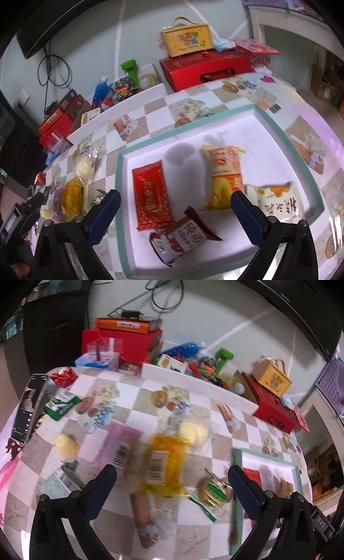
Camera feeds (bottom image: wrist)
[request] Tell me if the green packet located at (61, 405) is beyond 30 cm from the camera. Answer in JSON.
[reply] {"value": false}
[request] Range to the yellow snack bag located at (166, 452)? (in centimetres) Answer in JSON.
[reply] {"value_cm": 18.5}
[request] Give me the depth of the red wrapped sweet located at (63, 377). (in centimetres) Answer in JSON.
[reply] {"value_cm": 22.7}
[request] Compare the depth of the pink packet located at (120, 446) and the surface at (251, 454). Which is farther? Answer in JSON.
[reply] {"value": "surface at (251, 454)"}
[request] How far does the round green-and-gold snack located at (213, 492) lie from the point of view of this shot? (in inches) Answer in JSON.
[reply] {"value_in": 7.4}
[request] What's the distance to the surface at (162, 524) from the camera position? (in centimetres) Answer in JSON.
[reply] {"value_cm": 15.7}
